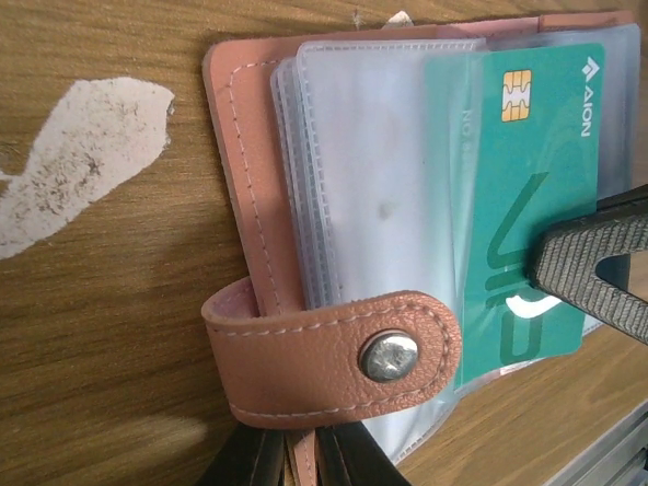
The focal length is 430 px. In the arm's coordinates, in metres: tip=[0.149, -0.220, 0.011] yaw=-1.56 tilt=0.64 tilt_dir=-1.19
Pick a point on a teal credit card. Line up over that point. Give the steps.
Teal credit card: at (542, 92)
Spot straight below the gripper: (299, 421)
Error right in the image: about 0.062 m
Error up in the image: about 0.071 m
Image right, in the arm's axes = (cos(yaw), sin(yaw)) = (cos(-1.56), sin(-1.56)) = (0.011, -1.000)
Image up, in the arm's axes = (-sin(yaw), cos(yaw)) = (1.000, 0.011)
Move = error right * image right + error up * image up = 0.062 * (0.011, -1.000) + 0.071 * (1.000, 0.011) = (0.072, -0.061) m
Goal = tip + move = (0.149, -0.220) + (0.072, -0.061) = (0.221, -0.281) m
Distance to move = sqrt(0.072^2 + (-0.061)^2) = 0.094 m
Lined up before moving (within 0.02 m)? 0.094 >= 0.02, so no
